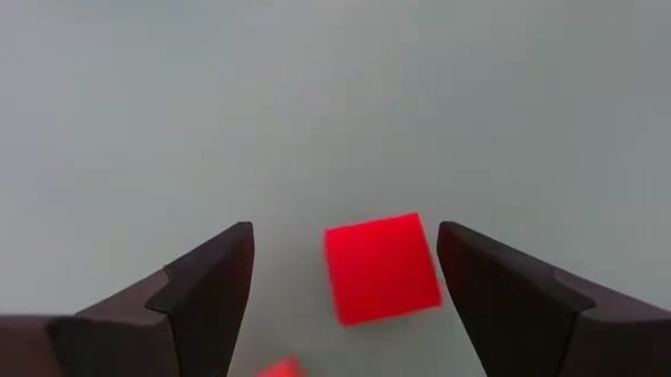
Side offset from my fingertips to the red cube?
Something like 11mm to the right.
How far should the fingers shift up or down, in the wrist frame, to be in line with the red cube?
Offset is 6mm down.
